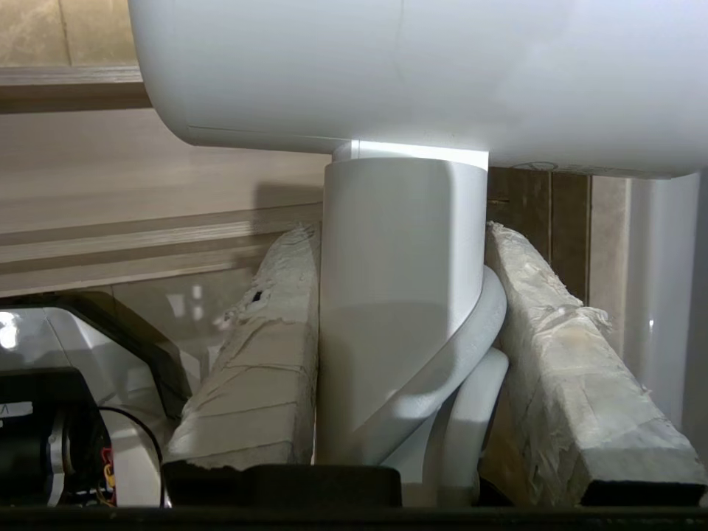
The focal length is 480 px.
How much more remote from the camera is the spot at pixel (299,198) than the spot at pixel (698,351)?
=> 22.7 cm
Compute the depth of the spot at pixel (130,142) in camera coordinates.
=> 64.1 cm
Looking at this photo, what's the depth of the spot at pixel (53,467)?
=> 73.7 cm
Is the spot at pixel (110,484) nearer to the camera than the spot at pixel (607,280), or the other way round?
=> the spot at pixel (607,280)
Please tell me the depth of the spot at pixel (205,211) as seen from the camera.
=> 68.3 cm
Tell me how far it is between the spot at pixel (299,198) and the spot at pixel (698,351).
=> 53.8 cm
